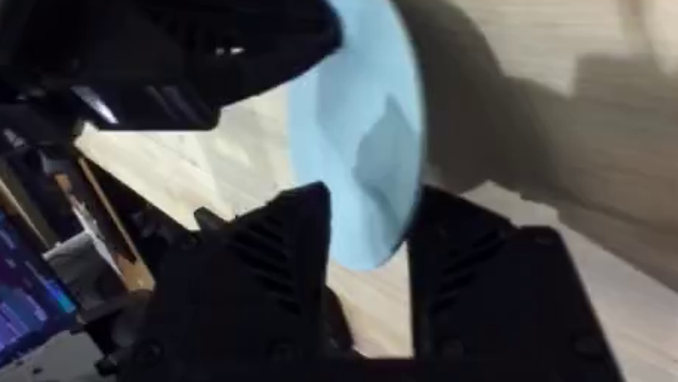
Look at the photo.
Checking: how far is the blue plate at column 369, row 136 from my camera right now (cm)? 20.3 cm
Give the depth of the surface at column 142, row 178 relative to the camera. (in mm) 654 mm
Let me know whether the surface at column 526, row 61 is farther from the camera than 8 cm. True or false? true
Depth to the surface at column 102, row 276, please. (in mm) 2761 mm
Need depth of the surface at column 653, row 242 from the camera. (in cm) 17.4 cm
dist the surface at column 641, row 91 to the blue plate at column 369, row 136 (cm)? 9.2 cm
